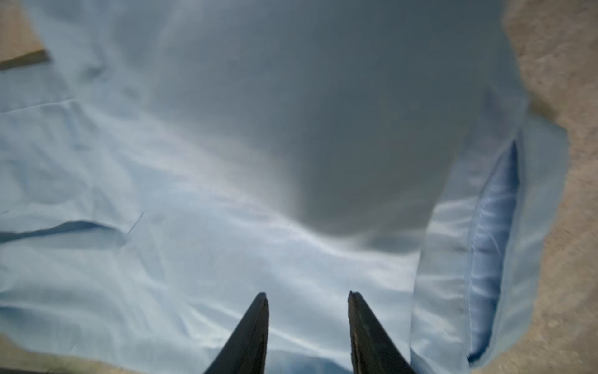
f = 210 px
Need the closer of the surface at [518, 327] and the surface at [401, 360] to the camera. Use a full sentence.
Measured from the camera, the closer of the surface at [518, 327] and the surface at [401, 360] is the surface at [401, 360].
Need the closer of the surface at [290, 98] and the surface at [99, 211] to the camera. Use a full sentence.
Measured from the camera, the closer of the surface at [290, 98] and the surface at [99, 211] is the surface at [290, 98].
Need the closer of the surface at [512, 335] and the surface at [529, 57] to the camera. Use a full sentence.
Measured from the camera, the closer of the surface at [512, 335] and the surface at [529, 57] is the surface at [529, 57].
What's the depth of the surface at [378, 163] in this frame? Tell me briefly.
The surface at [378, 163] is at a depth of 12.3 cm.
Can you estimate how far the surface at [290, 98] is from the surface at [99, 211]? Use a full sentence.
distance from the surface at [99, 211] to the surface at [290, 98] is roughly 18.3 cm
